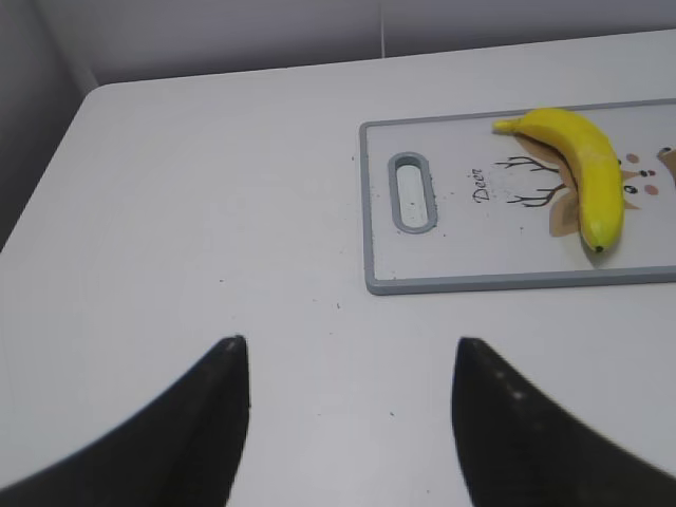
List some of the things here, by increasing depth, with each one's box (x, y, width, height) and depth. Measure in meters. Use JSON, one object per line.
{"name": "yellow banana", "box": [493, 109, 131, 143], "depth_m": 0.445}
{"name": "white cutting board", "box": [360, 101, 316, 193], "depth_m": 0.452}

